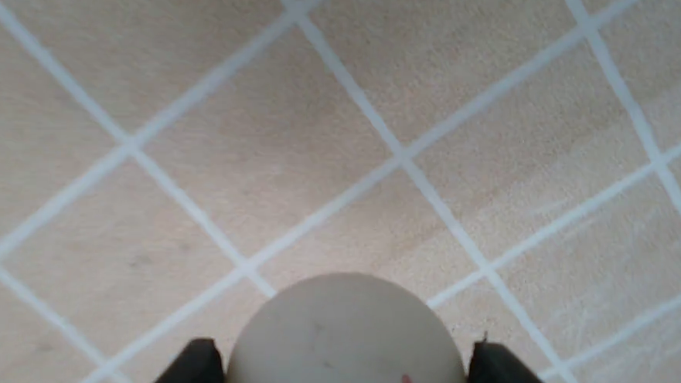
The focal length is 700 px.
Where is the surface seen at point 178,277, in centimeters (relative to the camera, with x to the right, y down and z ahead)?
(-4.0, 2.1, 17.2)

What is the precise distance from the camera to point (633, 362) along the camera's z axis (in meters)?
0.193

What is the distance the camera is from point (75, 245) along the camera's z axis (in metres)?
0.166

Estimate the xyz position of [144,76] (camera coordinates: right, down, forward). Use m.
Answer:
(-0.042, -0.024, 0.149)

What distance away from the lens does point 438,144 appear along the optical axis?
0.529ft

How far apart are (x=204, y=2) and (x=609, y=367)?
14.3 centimetres

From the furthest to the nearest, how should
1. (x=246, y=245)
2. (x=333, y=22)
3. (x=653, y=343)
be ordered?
(x=653, y=343), (x=246, y=245), (x=333, y=22)

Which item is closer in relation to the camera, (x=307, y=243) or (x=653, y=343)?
(x=307, y=243)

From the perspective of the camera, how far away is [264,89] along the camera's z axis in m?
0.152

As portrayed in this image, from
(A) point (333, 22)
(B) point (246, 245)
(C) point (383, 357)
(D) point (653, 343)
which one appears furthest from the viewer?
(D) point (653, 343)

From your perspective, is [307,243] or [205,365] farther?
[307,243]

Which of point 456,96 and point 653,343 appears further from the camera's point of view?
point 653,343

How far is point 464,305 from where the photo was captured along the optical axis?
18.1 centimetres

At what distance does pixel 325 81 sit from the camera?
15.2cm

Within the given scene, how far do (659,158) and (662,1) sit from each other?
0.037m

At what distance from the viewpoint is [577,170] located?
16.7 centimetres

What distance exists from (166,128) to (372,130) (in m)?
0.046

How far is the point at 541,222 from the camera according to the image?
0.172 m

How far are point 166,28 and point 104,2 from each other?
0.013 m

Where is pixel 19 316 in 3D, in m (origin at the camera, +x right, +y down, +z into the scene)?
(-0.080, 0.031, 0.173)

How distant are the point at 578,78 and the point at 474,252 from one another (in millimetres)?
48

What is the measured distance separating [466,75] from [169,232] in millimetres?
78

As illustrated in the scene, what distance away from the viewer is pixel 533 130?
162 mm
